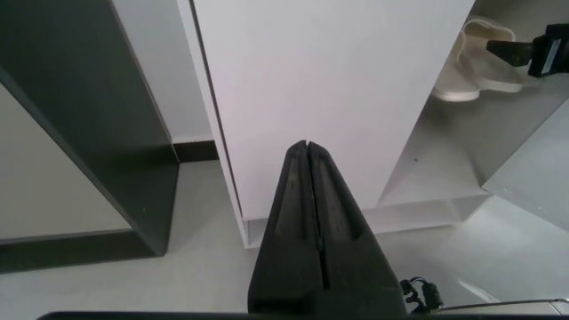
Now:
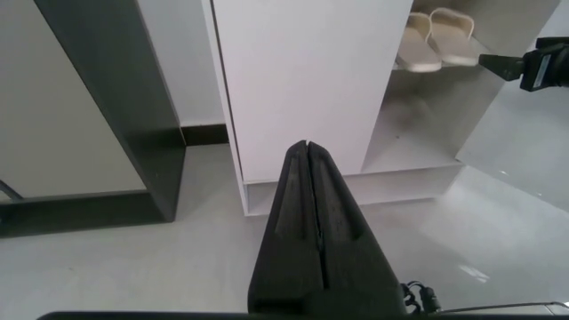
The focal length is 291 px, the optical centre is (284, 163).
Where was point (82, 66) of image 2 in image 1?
[36, 107]
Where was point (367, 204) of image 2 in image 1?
[382, 232]
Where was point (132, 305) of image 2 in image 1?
out of view
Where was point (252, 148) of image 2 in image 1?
[252, 186]
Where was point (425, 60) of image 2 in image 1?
[459, 86]
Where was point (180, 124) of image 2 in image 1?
[172, 141]
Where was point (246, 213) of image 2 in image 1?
[246, 245]
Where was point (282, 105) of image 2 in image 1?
[287, 144]
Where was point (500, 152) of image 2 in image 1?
[539, 187]
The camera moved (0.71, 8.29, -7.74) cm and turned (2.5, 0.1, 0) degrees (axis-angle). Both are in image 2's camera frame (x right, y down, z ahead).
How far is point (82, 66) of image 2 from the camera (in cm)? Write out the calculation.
In image 1: (36, 107)
Lens distortion: small
Without the rotation = (36, 107) rotated by (-2.5, -0.1, 0) degrees = (37, 120)
Shift in y = 120 - 66 = 54 px
Pixels from centre = 120 - 163 = -43 px
Depth = (focal length × move down - pixels from centre × move ahead) / shift = (291 × 8.29 - (-43) × (-7.74)) / 54 = (2412.39 - 332.82) / 54 = 2079.57 / 54 = 38.5 cm
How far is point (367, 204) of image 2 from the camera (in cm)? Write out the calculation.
In image 1: (382, 232)
Lens distortion: small
Without the rotation = (382, 232) rotated by (-2.5, -0.1, 0) degrees = (383, 246)
Shift in y = 246 - 204 = 42 px
Pixels from centre = 246 - 163 = 83 px
Depth = (focal length × move down - pixels from centre × move ahead) / shift = (291 × 8.29 - 83 × (-7.74)) / 42 = (2412.39 - (-642.42)) / 42 = 3054.81 / 42 = 72.7 cm
